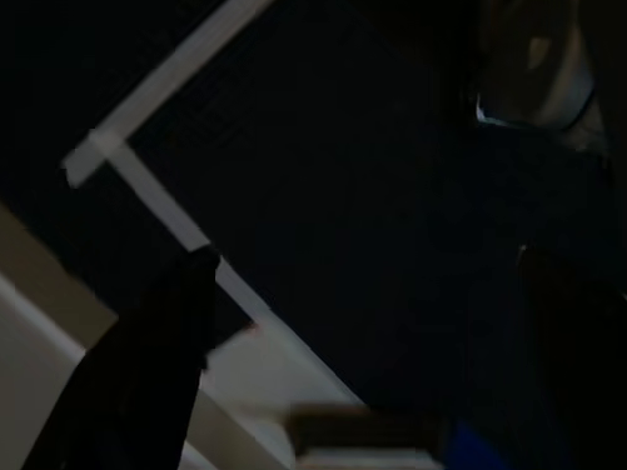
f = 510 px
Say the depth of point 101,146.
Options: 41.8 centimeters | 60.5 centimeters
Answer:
60.5 centimeters
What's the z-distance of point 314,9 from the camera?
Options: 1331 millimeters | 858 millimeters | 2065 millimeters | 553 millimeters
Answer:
553 millimeters
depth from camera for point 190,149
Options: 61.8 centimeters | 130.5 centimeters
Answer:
61.8 centimeters
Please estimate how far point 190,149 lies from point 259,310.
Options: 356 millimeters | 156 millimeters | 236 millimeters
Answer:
236 millimeters
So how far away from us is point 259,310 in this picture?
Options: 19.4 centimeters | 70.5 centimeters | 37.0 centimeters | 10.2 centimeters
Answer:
70.5 centimeters
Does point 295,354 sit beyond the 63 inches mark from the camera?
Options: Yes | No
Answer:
No
